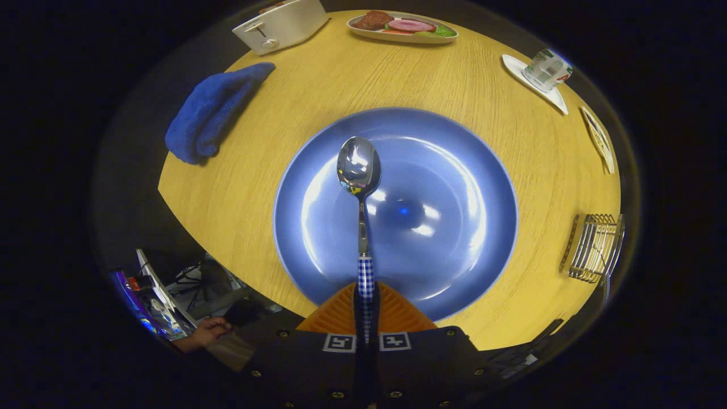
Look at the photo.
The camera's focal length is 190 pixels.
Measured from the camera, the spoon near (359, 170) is 5.8 in away.
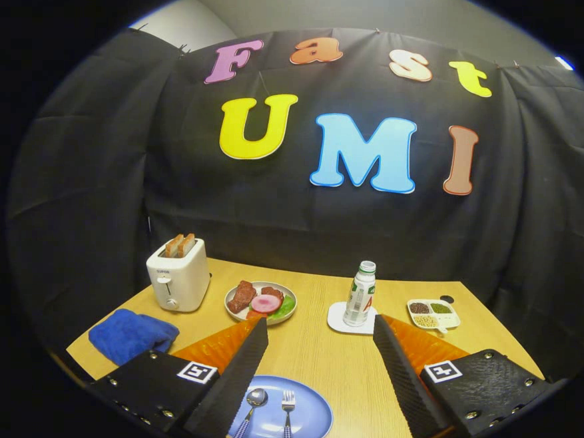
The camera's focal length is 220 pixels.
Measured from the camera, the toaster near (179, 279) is 18.8 in away.
